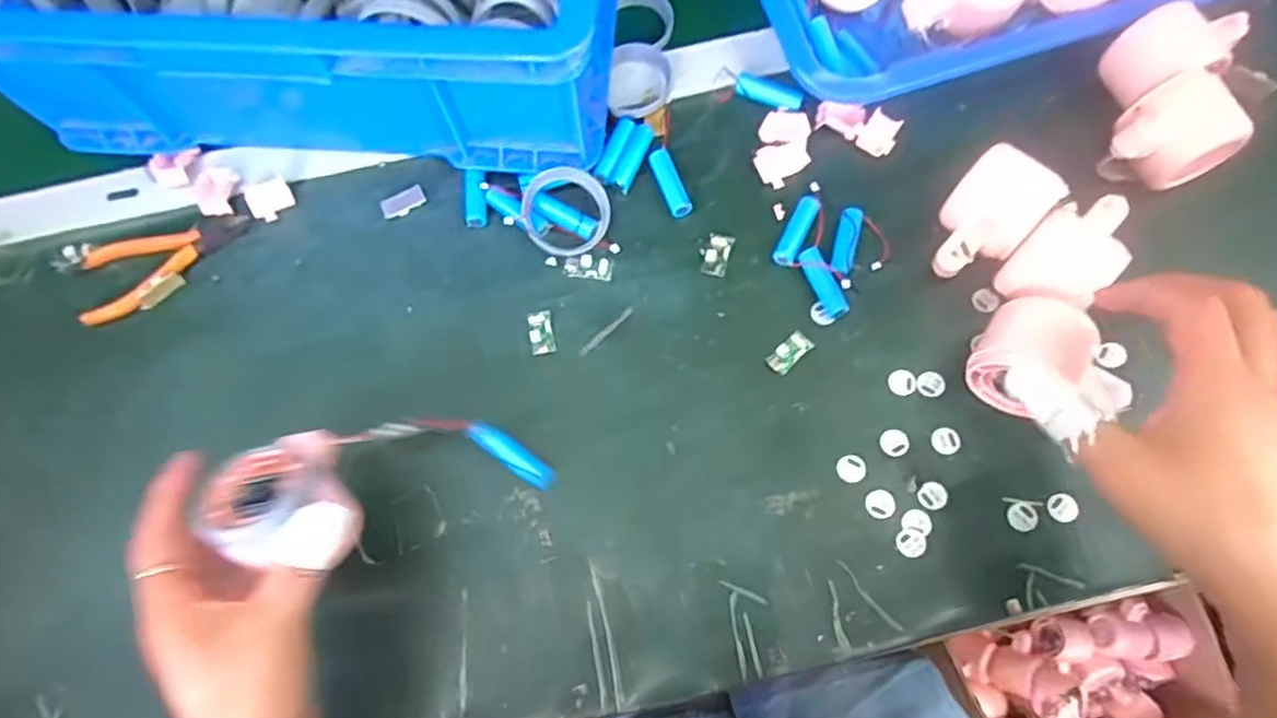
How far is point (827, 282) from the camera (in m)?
0.438
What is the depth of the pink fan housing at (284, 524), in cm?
34.0
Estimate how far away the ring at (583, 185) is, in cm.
45.8
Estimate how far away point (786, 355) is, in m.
0.435
